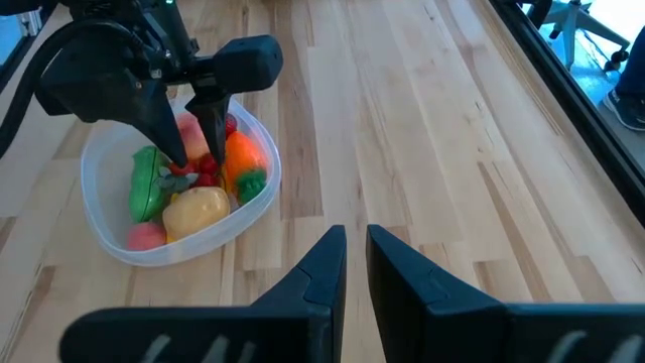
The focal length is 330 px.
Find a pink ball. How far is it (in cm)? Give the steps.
Location: (146, 235)
Edges: (128, 236), (165, 236)
Size in the image = 165 - 128 = 37 px
Actual size: about 3.2 cm
Distance = focal length * actual size / size in the image = 330 * 3.2 / 37 = 28.5 cm
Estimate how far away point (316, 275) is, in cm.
7.0
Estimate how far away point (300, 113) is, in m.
0.411
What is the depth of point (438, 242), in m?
0.317
